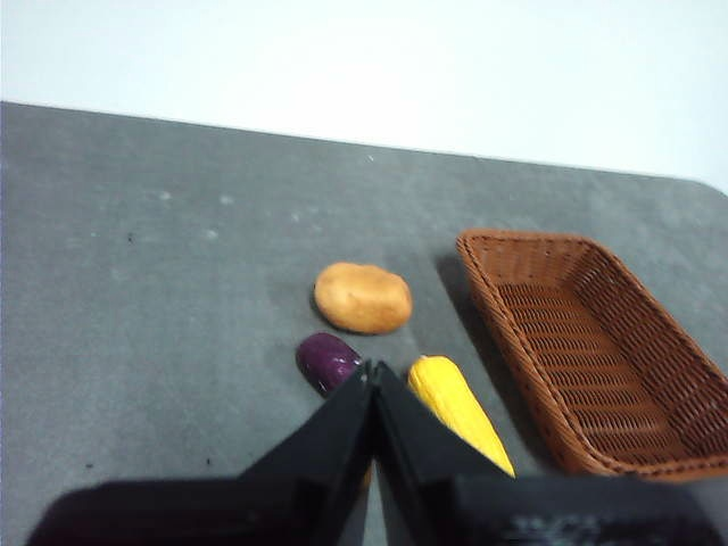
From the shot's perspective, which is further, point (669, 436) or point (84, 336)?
point (669, 436)

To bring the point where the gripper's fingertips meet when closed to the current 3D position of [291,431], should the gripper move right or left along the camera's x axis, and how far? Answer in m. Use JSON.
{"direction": "left", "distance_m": 0.060}

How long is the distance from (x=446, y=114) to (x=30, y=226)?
1.920 ft

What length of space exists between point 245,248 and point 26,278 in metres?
0.191

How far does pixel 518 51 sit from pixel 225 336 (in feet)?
2.015

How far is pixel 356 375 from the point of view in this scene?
0.388 feet

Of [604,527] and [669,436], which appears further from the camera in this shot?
[669,436]

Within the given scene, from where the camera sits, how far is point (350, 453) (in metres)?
0.092

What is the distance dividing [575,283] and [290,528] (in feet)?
1.973

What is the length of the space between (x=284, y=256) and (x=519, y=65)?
0.498 meters

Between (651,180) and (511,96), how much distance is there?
0.373 m

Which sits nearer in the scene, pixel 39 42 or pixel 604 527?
pixel 604 527

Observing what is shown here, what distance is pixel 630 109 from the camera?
0.894 m

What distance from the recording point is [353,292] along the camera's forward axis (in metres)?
0.445

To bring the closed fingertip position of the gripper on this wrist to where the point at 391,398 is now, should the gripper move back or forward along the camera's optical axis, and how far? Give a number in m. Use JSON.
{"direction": "back", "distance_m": 0.026}

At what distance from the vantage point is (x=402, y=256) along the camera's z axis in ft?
1.963

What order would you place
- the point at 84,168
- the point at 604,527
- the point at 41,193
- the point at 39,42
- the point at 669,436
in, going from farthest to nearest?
the point at 39,42 > the point at 84,168 > the point at 41,193 > the point at 669,436 > the point at 604,527

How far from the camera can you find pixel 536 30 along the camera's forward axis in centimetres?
76.0

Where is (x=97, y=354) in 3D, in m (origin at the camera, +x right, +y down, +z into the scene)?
(-0.210, 0.061, 0.395)

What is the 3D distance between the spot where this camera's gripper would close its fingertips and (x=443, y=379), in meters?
0.285

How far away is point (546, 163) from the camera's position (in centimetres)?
93.3

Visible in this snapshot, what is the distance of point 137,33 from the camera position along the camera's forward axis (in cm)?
64.0

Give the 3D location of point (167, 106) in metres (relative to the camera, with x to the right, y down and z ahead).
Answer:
(-0.279, -0.229, 0.706)

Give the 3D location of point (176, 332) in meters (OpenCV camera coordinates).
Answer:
(-0.163, 0.049, 0.430)

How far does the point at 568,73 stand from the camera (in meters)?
0.818

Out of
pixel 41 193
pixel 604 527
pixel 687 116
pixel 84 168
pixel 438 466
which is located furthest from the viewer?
pixel 687 116

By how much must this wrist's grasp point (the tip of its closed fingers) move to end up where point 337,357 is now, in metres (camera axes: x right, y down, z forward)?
(-0.027, 0.037, 0.263)
